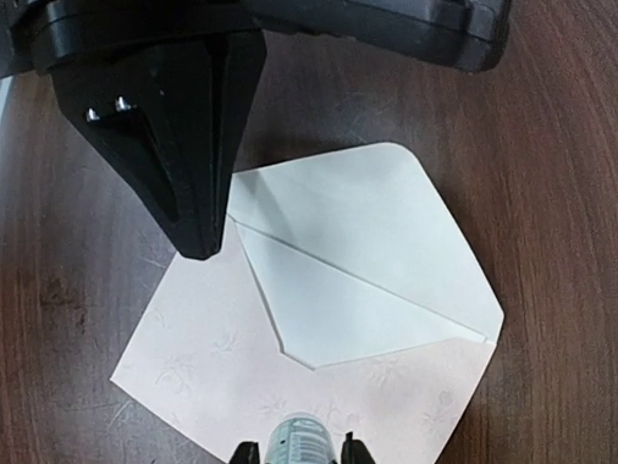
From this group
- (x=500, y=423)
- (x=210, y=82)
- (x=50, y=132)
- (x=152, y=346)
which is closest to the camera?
(x=210, y=82)

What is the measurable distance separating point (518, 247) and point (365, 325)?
86mm

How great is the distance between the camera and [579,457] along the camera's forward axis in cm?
15.7

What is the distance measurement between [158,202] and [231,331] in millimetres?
80

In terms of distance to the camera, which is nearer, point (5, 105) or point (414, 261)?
point (414, 261)

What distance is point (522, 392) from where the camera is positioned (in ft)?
0.560

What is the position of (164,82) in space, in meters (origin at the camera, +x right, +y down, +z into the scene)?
(-0.037, -0.039, 0.098)

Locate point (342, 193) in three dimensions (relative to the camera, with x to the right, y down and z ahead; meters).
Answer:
(0.015, -0.017, 0.186)

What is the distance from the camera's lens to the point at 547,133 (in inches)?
7.90

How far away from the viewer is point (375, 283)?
0.190 metres

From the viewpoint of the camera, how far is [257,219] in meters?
0.203

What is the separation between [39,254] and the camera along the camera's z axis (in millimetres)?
216

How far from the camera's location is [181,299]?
199 millimetres

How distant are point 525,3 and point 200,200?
251 mm

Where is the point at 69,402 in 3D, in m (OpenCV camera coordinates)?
(-0.134, 0.096, 0.192)

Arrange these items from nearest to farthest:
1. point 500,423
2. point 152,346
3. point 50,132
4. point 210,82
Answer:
1. point 210,82
2. point 500,423
3. point 152,346
4. point 50,132

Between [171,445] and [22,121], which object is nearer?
[171,445]

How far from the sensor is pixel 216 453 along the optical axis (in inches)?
6.97

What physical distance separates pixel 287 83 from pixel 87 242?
146 mm

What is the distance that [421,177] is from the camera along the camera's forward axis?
166 mm

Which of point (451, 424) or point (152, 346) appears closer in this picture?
point (451, 424)

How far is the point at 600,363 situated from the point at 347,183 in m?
0.159

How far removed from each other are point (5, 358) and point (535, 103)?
35.4cm
